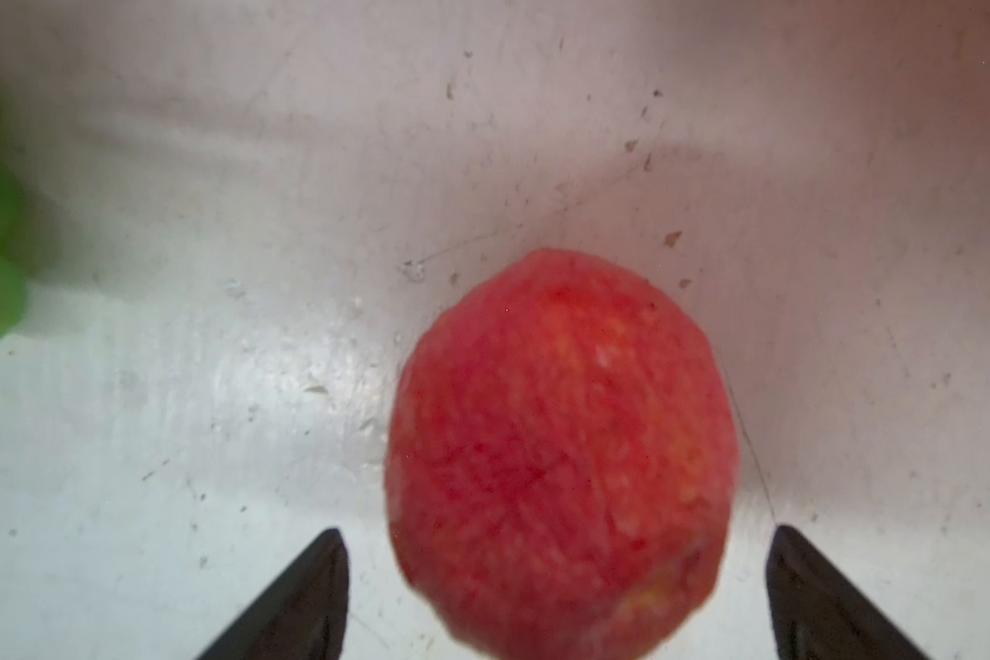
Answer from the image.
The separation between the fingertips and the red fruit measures 40 mm.
